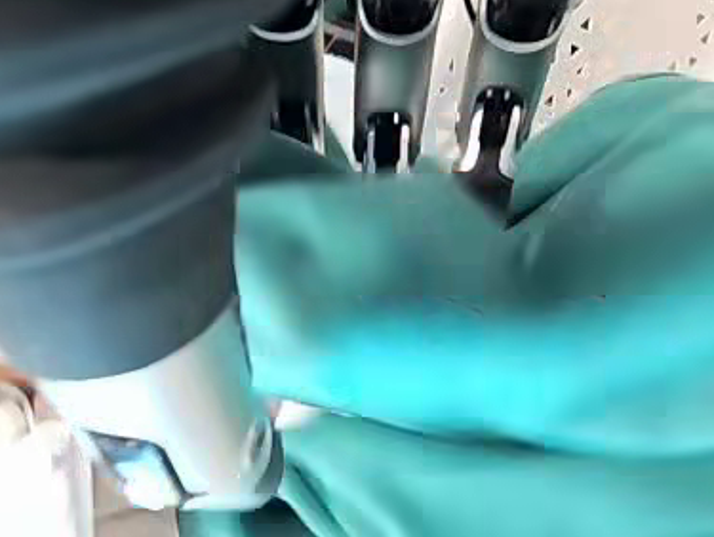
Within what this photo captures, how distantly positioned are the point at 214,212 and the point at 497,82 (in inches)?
2.88

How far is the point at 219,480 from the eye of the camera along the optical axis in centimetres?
9.5

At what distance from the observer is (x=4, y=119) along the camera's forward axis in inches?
1.89

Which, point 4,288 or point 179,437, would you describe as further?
point 179,437

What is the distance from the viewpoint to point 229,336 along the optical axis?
8.1 centimetres

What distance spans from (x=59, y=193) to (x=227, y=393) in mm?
42

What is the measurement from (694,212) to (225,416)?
0.295 feet

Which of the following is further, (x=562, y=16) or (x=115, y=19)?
(x=562, y=16)

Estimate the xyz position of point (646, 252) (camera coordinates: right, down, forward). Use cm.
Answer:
(5.2, -0.3, 10.5)

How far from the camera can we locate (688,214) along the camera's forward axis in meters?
0.106

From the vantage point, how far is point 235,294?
79mm

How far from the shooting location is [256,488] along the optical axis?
99mm

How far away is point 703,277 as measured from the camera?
0.103 metres

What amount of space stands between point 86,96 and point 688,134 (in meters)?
0.109

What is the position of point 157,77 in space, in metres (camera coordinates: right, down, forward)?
(-0.018, -0.017, 0.052)

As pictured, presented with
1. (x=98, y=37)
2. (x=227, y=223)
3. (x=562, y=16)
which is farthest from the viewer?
(x=562, y=16)

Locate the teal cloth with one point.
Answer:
[608,303]

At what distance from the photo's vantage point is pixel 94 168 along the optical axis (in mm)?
54
